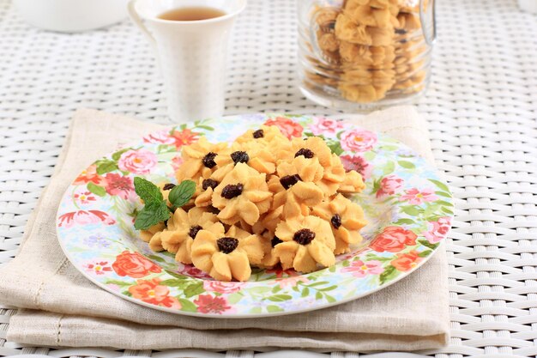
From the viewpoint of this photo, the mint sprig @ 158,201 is 28.7 in away.
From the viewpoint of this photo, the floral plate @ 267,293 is 26.0 in away.
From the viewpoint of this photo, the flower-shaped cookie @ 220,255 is 27.0 in away.
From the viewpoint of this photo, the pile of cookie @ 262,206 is 27.7 in away.
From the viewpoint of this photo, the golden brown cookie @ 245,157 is 28.4 in away.
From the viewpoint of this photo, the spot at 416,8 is 34.9 in away.
